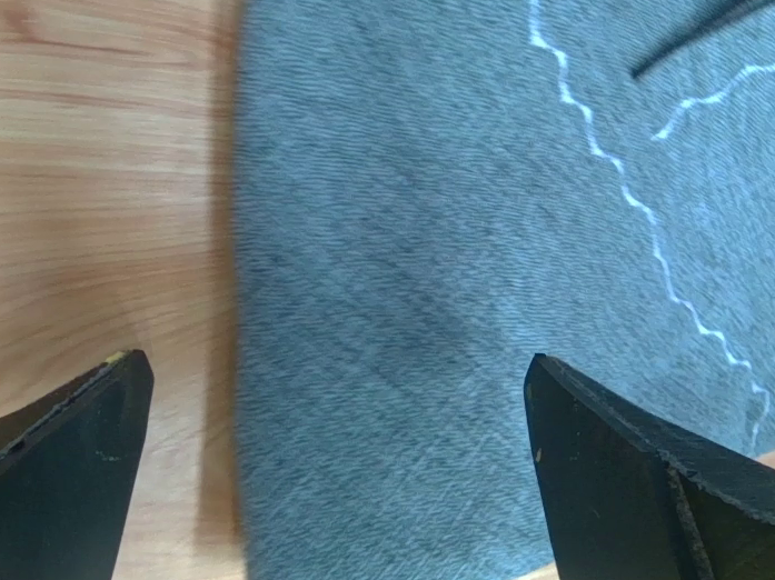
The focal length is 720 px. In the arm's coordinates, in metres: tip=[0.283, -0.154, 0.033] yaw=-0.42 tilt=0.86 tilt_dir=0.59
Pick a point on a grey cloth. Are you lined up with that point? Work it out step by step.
Grey cloth: at (495, 217)
Where the gripper would land if lowered vertically: (312, 360)
Error right in the image ≈ 0.052 m
Error up in the image ≈ 0.030 m
Image right, in the arm's axes = (cos(yaw), sin(yaw)) = (cos(-0.42), sin(-0.42)) = (0.913, -0.408)
Image up, in the arm's axes = (-sin(yaw), cos(yaw)) = (0.408, 0.913)
Move = error right * image right + error up * image up = 0.052 * (0.913, -0.408) + 0.030 * (0.408, 0.913) = (0.060, 0.006) m
Goal = tip + move = (0.283, -0.154) + (0.060, 0.006) = (0.343, -0.148) m
Distance to move = sqrt(0.060^2 + 0.006^2) = 0.060 m
Lined up (within 0.02 m)? 0.060 >= 0.02, so no
